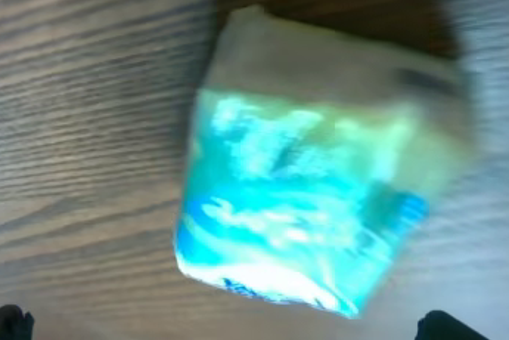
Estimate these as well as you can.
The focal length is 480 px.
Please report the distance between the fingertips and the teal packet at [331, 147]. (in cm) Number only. 4.2
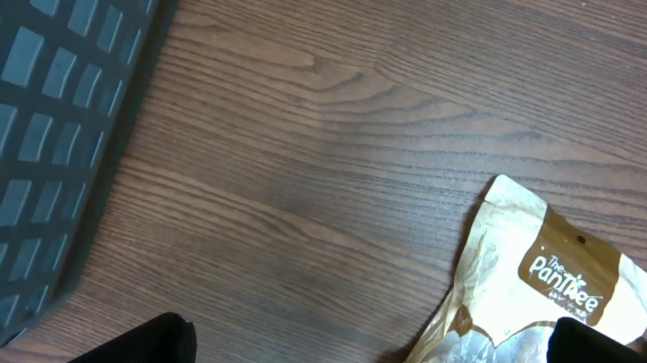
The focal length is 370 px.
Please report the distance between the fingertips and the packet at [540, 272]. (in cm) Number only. 20.5
